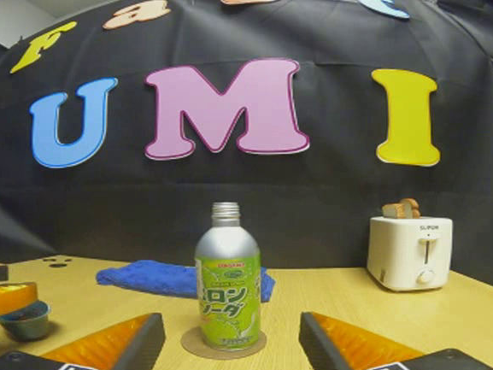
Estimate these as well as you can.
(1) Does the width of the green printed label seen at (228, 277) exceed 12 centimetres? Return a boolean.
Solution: False
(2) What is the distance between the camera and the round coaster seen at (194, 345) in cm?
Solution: Around 28.7 centimetres
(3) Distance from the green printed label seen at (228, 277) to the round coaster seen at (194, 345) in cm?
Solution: Around 11.8 centimetres
